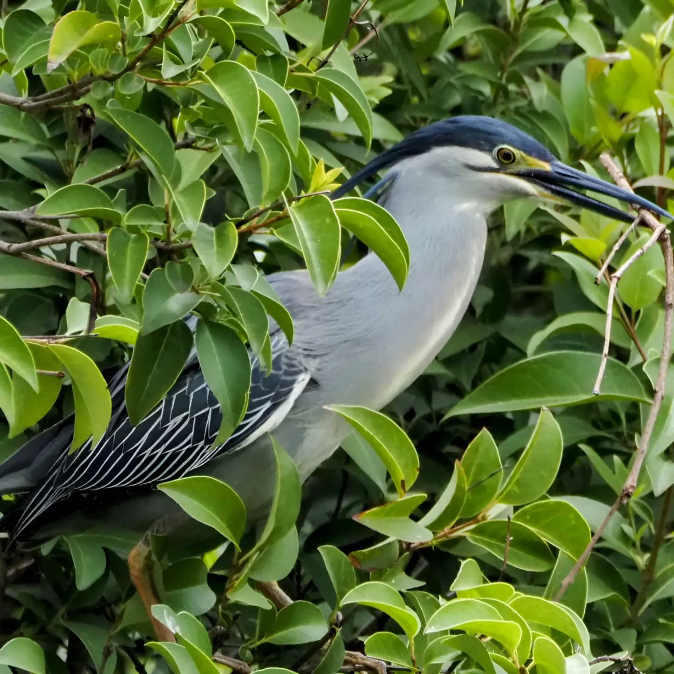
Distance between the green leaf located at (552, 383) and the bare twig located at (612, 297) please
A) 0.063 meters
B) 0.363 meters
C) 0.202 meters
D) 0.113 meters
A)
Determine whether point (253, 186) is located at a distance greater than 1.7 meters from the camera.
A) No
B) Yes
A)
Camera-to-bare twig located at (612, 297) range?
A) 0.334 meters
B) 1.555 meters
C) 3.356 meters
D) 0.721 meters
D)
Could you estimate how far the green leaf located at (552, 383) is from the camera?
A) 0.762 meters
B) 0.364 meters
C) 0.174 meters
A)
